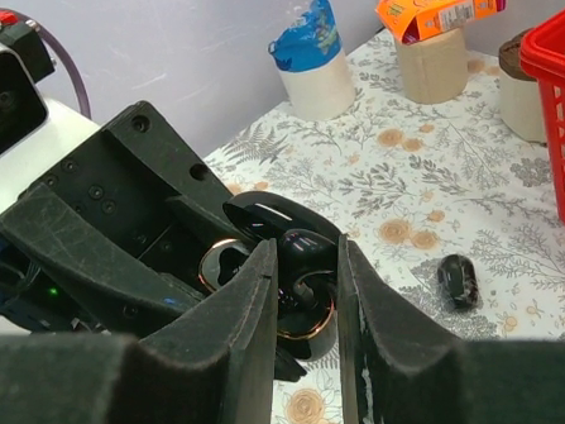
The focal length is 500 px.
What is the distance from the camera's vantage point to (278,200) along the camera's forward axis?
0.175 metres

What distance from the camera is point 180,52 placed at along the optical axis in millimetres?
812

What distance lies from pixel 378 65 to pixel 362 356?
2.870 ft

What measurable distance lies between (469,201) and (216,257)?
504 mm

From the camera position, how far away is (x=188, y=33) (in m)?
0.804

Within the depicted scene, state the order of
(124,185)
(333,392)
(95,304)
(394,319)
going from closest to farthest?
(394,319), (95,304), (124,185), (333,392)

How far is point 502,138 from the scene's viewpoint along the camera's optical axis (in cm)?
66.4

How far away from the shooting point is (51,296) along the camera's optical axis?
317 millimetres

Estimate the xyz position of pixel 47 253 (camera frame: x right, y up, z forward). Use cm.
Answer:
(-8.4, -1.5, 18.5)

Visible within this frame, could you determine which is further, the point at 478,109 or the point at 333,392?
the point at 478,109

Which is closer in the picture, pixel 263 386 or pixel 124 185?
pixel 263 386

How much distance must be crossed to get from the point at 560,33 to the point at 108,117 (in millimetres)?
646

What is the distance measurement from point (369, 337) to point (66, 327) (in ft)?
0.973

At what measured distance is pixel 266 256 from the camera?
12.7cm

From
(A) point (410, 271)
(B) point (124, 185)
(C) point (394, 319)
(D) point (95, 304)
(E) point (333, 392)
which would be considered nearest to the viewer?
(C) point (394, 319)

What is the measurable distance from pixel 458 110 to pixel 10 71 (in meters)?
0.663

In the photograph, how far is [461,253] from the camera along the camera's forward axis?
0.568m

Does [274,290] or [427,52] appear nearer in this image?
[274,290]

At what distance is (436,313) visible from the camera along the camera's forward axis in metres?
0.532

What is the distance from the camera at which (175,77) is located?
2.710 ft

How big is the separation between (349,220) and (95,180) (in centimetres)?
48.0

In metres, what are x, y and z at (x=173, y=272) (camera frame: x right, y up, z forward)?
(-0.048, -0.027, 0.227)

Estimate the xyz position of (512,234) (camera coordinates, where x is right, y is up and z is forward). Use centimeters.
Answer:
(26.7, -2.6, 56.1)
